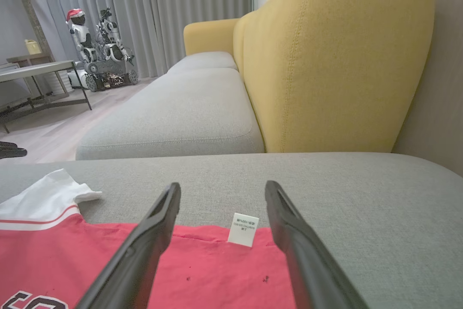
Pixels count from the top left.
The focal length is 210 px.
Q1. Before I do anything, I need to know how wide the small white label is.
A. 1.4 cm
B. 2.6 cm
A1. B

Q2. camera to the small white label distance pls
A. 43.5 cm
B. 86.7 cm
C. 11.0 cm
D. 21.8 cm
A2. D

